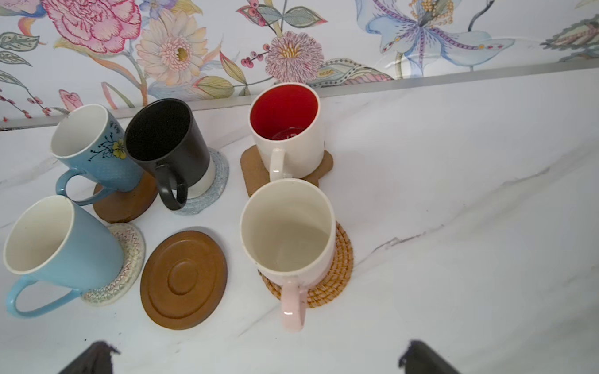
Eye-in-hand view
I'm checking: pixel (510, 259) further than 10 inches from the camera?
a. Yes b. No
a
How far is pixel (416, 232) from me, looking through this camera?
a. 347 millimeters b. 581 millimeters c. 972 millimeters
a
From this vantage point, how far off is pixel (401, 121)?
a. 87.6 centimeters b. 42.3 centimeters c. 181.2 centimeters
b
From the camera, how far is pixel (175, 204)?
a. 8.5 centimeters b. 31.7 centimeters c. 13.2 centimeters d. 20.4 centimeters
b
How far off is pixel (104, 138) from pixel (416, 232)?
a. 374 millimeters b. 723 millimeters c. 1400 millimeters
a
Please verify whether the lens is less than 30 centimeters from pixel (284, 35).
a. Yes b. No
b
